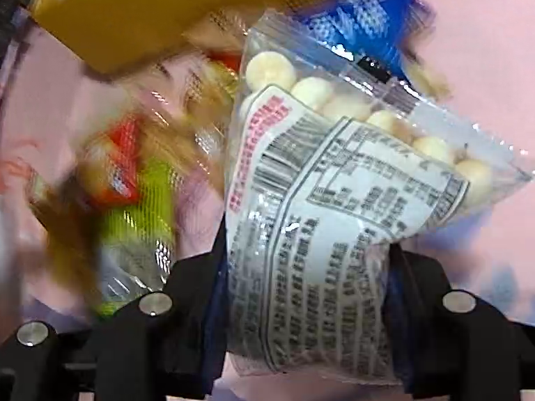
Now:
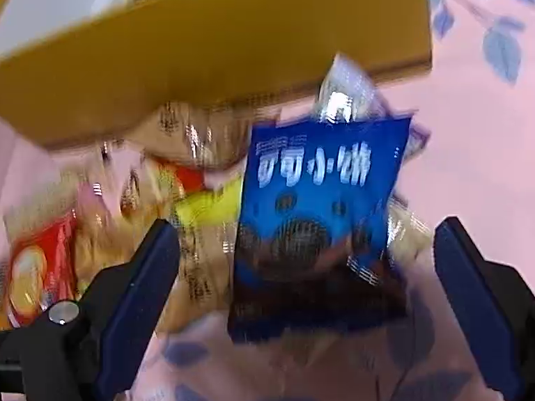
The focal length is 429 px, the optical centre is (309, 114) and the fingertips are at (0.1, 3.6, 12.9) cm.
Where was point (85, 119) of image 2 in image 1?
[146, 37]
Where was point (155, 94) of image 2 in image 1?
[206, 7]
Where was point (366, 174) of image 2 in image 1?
[386, 30]
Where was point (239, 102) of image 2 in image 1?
[278, 3]
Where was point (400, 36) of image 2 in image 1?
out of view
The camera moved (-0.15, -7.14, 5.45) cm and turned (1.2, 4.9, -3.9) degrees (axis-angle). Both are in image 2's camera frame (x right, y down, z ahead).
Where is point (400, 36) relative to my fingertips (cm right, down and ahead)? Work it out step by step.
Match in image 1: out of view, so can't triangulate
Estimated depth ≈ 23.7 cm
Right of the camera = (x - centre x) · depth / focal length = (400 - 309) · 23.7 / 429 = 5.0 cm
Down from the camera = (y - centre y) · depth / focal length = (36 - 114) · 23.7 / 429 = -4.3 cm
From the fingertips = (right, down, depth) - fingertips = (5.0, -4.3, 23.7) - (0.1, 3.6, 12.9) = (4.9, -7.9, 10.8) cm
Is that point where the fingertips would close? no
